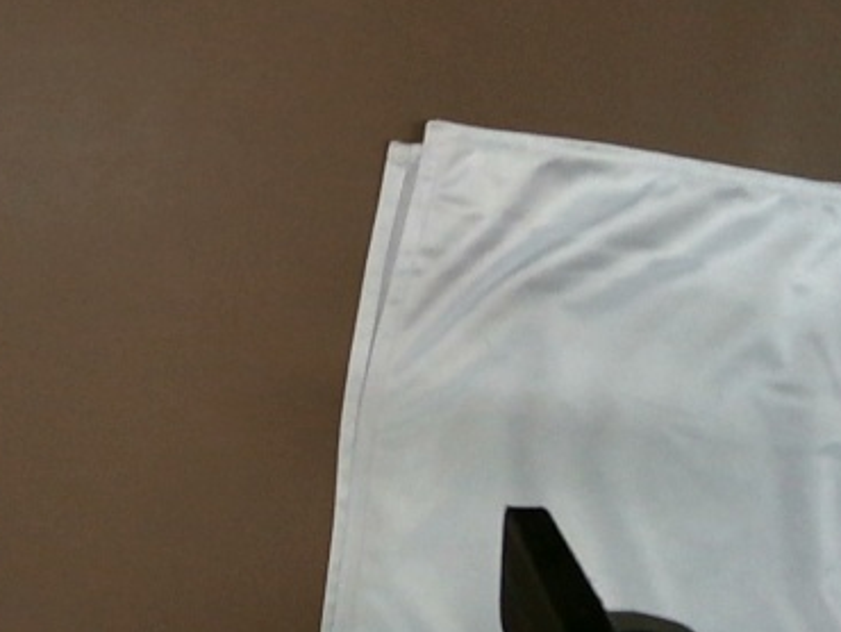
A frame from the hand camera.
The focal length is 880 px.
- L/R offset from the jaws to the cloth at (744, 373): right: 0.267m
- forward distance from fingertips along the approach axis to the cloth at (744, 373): 0.339m
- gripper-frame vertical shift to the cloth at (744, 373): down: 0.060m
